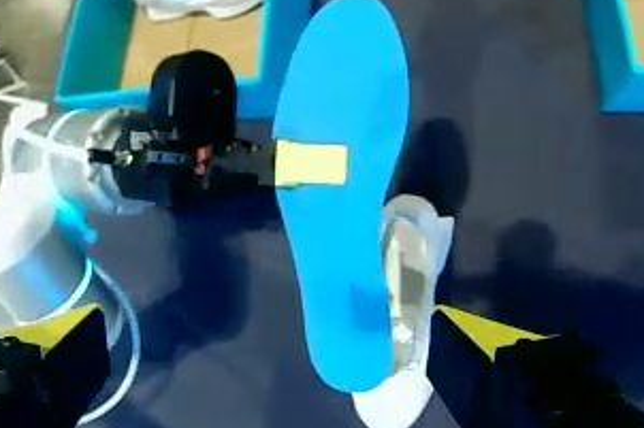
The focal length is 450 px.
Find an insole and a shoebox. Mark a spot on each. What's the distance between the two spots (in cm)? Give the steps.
Insole: pixel (342, 96), depth: about 26.5 cm
Shoebox: pixel (116, 47), depth: about 77.5 cm
Gap across the image: about 36.1 cm
Depth gap = 77.5 - 26.5 = 51.0 cm
Straight-line distance = sqrt(gap across the image^2 + depth gap^2) = sqrt(36.1^2 + 51.0^2) = 62.5 cm
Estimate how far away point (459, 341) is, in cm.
9.3
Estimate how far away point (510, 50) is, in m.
0.518
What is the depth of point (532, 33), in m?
0.508
